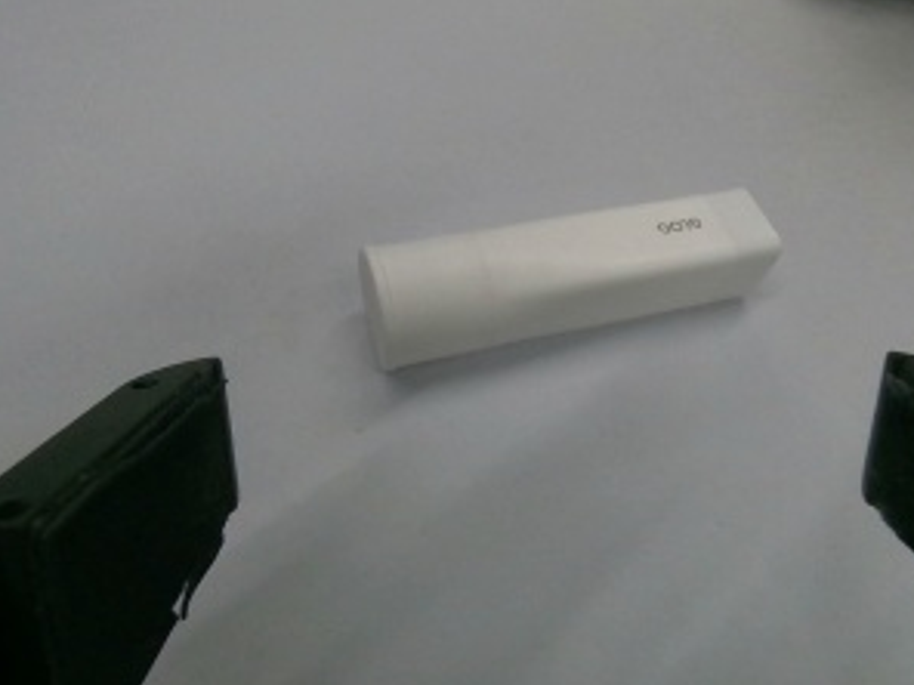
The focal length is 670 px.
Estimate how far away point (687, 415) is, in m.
0.144
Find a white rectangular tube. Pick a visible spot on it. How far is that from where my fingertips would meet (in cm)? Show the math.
Where the fingertips would meet: pixel (536, 384), depth ~ 11.4 cm
White rectangular tube: pixel (569, 276), depth ~ 13.6 cm
Ahead = object depth - fingertip depth = 13.6 - 11.4 = 2.2 cm
Right of the fingertips ~ 0.9 cm
Down from the fingertips ~ -2.0 cm
Total distance = sqrt(ahead**2 + right**2 + down**2) = sqrt(2.2**2 + 0.9**2 + (-2.0)**2) = 3.1 cm
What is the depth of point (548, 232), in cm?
13.9
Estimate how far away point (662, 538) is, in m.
0.129
